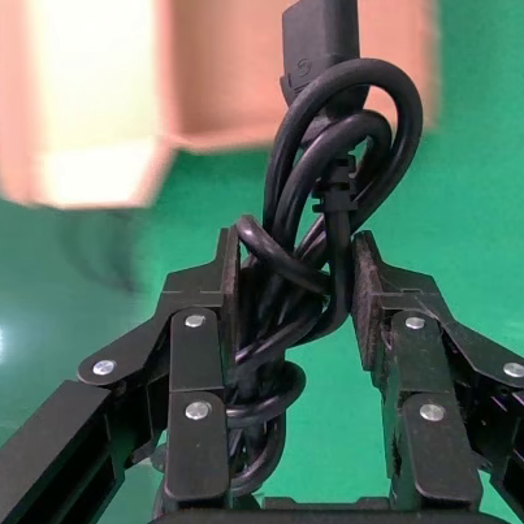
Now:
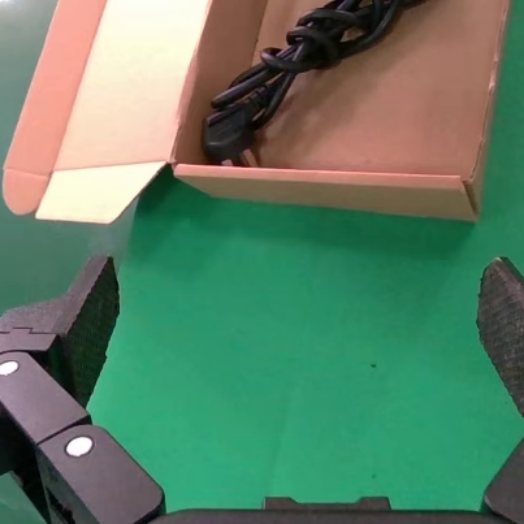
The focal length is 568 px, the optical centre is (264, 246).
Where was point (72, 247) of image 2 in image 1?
[84, 224]
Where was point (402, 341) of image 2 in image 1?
[395, 244]
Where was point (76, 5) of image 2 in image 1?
out of view
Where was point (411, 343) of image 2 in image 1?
[403, 244]
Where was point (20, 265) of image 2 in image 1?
[37, 250]
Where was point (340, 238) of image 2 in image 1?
hidden
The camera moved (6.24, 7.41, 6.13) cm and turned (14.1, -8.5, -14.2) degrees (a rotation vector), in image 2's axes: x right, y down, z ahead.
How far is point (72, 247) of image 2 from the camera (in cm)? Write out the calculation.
Same point in image 1: (84, 224)
Lens distortion: small
Corrected for the turn = (84, 224) rotated by (-14.1, 8.5, 14.2) degrees = (165, 330)
Parallax in x = 165 - 72 = 93 px
Pixels from centre = 165 - 264 = -99 px
Depth = (focal length * move right - pixels from centre * move ahead) / parallax = (568 * 6.24 - (-99) * 6.13) / 93 = (3544.32 - (-606.87)) / 93 = 4151.19 / 93 = 44.6 cm
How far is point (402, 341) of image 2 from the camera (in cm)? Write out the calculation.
Same point in image 1: (395, 244)
Lens distortion: small
Corrected for the turn = (395, 244) rotated by (-14.1, 8.5, 14.2) degrees = (472, 435)
Parallax in y = 435 - 341 = 94 px
Pixels from centre = 435 - 246 = 189 px
Depth = (focal length * move down - pixels from centre * move ahead) / parallax = (568 * 7.41 - 189 * 6.13) / 94 = (4208.88 - 1158.57) / 94 = 3050.31 / 94 = 32.5 cm
